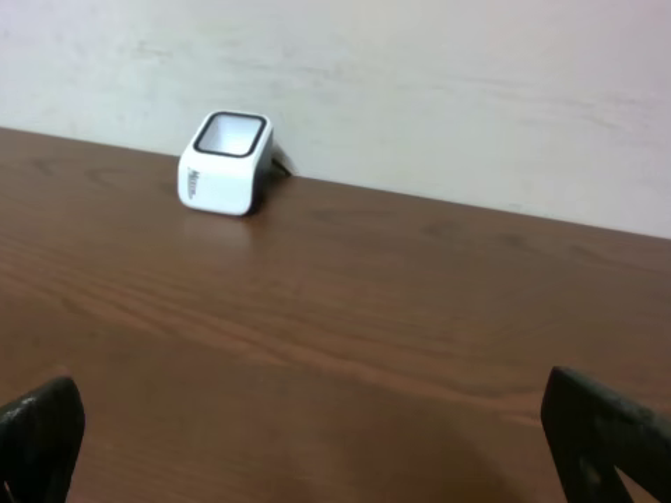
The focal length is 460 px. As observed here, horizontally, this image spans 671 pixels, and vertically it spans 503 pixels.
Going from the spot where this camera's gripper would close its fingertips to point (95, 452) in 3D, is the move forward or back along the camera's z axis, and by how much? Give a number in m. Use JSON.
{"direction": "forward", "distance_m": 0.153}

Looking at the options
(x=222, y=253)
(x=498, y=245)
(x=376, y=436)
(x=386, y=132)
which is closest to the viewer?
(x=376, y=436)

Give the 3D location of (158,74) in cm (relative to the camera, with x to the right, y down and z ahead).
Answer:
(-23.8, -23.8, 59.2)

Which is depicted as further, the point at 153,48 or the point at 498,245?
the point at 153,48

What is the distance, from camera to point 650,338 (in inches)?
15.54

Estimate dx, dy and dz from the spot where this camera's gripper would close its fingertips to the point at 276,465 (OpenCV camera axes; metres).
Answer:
(-0.027, 0.088, 0.161)

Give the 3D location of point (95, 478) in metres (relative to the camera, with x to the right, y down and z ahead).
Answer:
(-0.130, 0.123, 0.235)

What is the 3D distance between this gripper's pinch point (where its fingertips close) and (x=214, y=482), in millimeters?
184

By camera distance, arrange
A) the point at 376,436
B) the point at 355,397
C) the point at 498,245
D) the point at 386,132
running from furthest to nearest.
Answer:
1. the point at 386,132
2. the point at 498,245
3. the point at 355,397
4. the point at 376,436

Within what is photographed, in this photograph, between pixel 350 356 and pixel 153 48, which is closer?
pixel 350 356

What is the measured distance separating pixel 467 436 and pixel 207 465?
0.522 feet

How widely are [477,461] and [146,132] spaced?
59.1 centimetres

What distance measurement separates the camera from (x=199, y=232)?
0.469 metres

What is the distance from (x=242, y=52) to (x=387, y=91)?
0.616 feet

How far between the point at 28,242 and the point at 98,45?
0.320m

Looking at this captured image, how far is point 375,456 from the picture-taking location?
0.883 ft

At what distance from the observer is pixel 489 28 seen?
49.5 centimetres

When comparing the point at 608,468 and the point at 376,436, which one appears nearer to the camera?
the point at 608,468

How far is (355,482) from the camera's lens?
0.830ft

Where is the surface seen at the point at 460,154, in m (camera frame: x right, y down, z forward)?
(0.152, -0.119, 0.567)

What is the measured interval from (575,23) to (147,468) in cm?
55.1

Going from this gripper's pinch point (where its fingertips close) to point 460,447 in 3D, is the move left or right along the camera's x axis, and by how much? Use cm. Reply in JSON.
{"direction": "right", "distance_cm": 8.3}

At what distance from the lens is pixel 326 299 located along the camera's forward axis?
1.292 feet

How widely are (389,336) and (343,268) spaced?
98mm

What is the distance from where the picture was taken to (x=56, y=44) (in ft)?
1.966

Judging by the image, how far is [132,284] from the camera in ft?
1.255

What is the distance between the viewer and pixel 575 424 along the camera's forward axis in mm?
87
